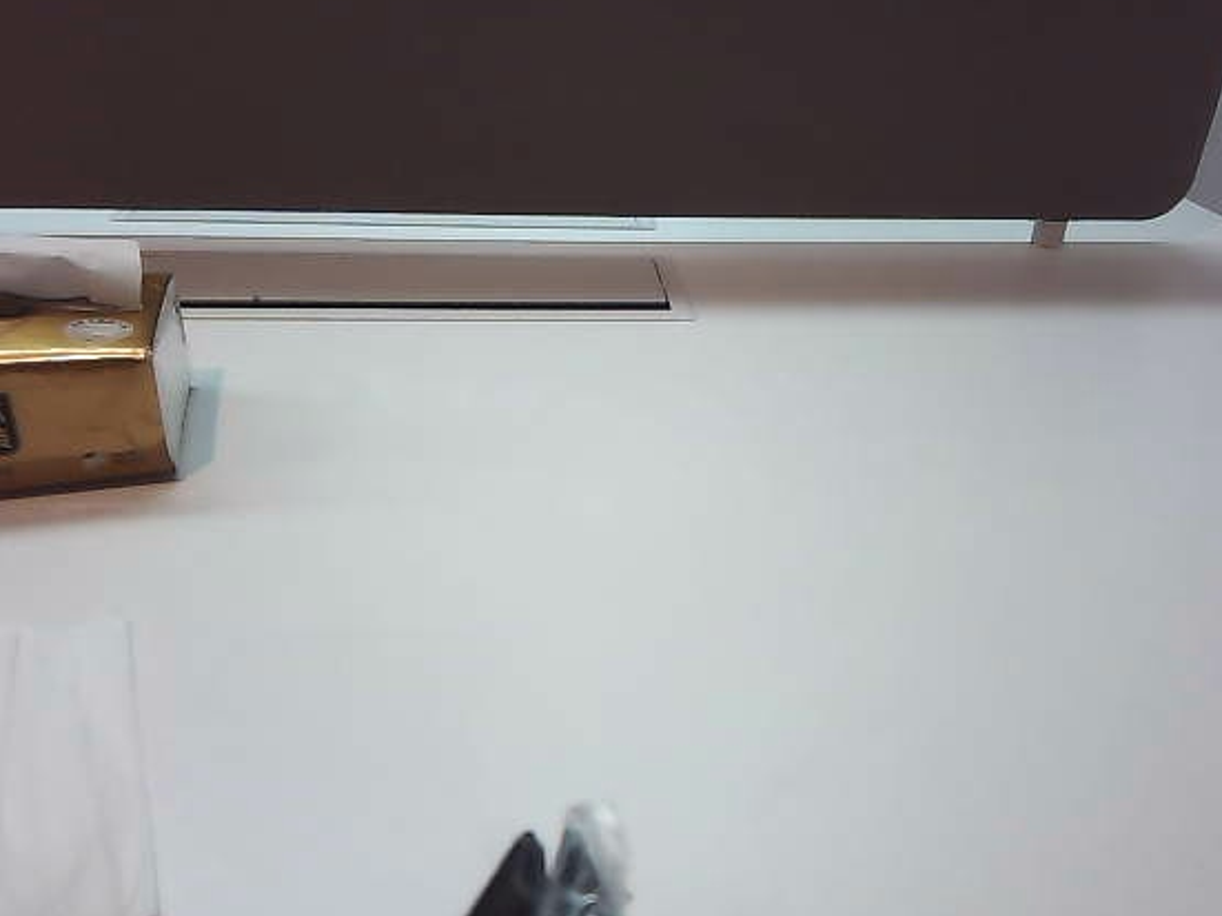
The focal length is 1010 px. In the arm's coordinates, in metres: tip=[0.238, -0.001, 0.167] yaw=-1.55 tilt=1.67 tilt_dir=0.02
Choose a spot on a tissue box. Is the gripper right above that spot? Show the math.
Tissue box: pixel (49, 404)
Spot straight below the gripper: below the picture
Offset right in the picture ≈ -0.231 m
Offset up in the picture ≈ 0.295 m
Picture right, in the arm's axes = (cos(yaw), sin(yaw)) = (cos(-1.55), sin(-1.55)) = (0.021, -1.000)
Picture up, in the arm's axes = (-sin(yaw), cos(yaw)) = (1.000, 0.021)
Move = offset right × picture right + offset up × picture up = -0.231 × (0.021, -1.000) + 0.295 × (1.000, 0.021) = (0.290, 0.237) m
Target = tip + move = (0.238, -0.001) + (0.290, 0.237) = (0.528, 0.236) m
Length of the move = √(0.290² + 0.237²) = 0.375 m
Lined up (within 0.02 m)? 0.375 ≥ 0.02, so no
